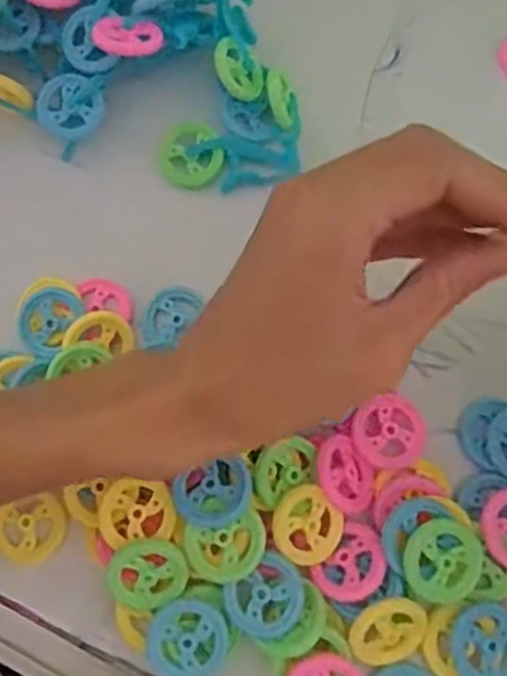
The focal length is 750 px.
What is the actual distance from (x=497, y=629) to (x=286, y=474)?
0.318 ft

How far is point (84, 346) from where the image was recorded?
0.308 metres

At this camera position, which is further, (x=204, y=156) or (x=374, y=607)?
(x=204, y=156)

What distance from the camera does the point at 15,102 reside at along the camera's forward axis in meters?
0.327

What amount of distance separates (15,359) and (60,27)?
0.508 ft

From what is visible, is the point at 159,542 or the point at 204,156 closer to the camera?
the point at 159,542

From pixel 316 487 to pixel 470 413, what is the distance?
73 mm

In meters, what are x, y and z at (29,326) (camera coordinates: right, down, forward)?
(-0.095, -0.005, 0.314)

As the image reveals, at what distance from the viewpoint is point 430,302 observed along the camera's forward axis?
0.239m

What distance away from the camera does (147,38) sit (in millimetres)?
307

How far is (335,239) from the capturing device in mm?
225

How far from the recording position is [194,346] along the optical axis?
24.3cm

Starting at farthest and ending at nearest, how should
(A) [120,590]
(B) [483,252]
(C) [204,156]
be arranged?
(C) [204,156], (A) [120,590], (B) [483,252]

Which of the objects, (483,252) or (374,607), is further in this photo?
(374,607)

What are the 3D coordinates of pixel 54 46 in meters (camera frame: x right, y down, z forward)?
(-0.092, -0.136, 0.333)

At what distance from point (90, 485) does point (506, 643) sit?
0.167 meters

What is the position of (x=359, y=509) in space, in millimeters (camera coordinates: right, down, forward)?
(41, 66, 307)

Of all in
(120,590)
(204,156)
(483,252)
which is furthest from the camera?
(204,156)

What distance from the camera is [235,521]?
0.289 metres

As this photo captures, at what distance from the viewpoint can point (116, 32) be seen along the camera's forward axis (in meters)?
0.307

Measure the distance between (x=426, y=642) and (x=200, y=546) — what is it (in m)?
0.093

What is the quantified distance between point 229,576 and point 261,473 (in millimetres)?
39

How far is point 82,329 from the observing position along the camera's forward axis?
1.010 feet
